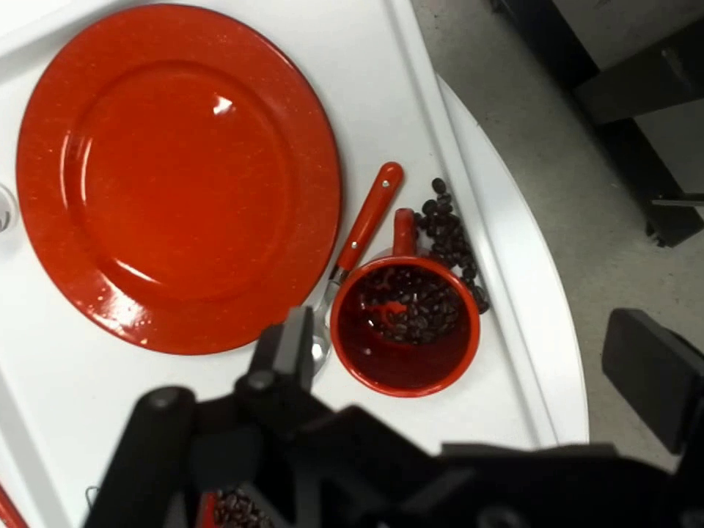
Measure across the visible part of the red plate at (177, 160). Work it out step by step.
Physical size ≈ 25.3 cm
Edges: (17, 179), (339, 179)
Apparent size = 339 − 17 = 322 px
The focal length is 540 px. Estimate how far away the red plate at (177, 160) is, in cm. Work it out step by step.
Depth = focal length × physical size ÷ apparent size = 540 × 25.3 ÷ 322 = 42.4 cm
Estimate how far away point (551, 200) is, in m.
1.134
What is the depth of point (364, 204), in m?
0.396
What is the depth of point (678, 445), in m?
0.126
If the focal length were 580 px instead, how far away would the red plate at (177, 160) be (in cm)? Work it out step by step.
Depth = focal length × physical size ÷ apparent size = 580 × 25.3 ÷ 322 = 45.6 cm
